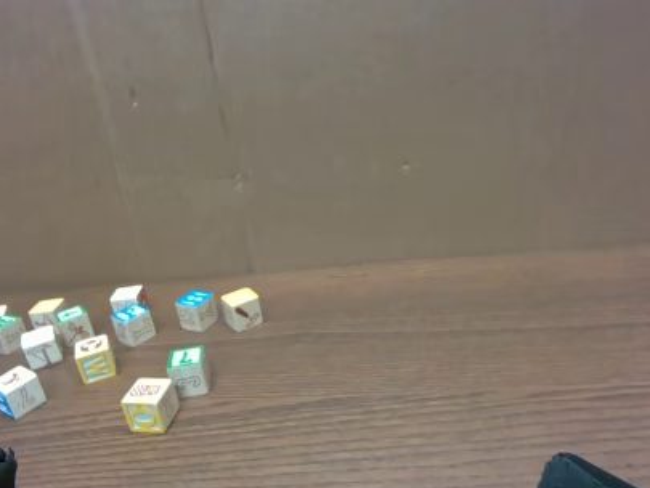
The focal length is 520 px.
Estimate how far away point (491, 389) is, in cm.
39.0
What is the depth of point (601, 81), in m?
0.513
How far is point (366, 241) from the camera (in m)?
0.621
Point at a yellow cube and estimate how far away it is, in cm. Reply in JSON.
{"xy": [93, 353], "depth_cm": 47.0}
